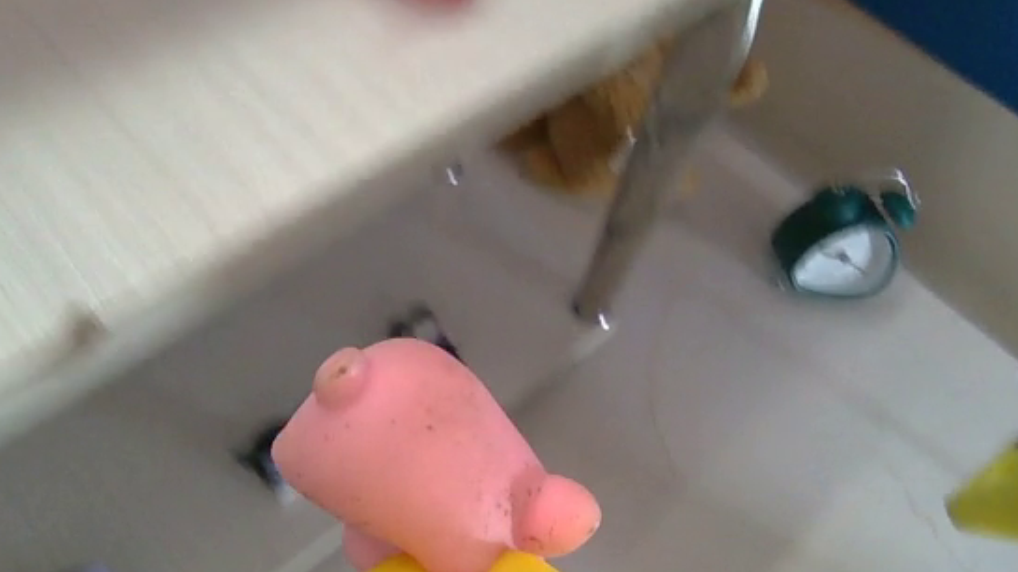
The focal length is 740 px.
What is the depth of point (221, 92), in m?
0.19
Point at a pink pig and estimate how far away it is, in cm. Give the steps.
Position in the image: (426, 481)
Edge pixels: (317, 370), (498, 556)
Apparent span = √((498 - 317)² + (556 - 370)²) = 260 px
Real span ≈ 3.1 cm
Distance from the camera = focal length × real span / apparent span = 740 × 3.1 / 260 = 8.8 cm
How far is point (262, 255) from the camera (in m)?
0.18
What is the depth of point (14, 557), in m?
0.39
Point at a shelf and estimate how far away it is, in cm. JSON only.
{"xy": [73, 161], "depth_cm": 17.7}
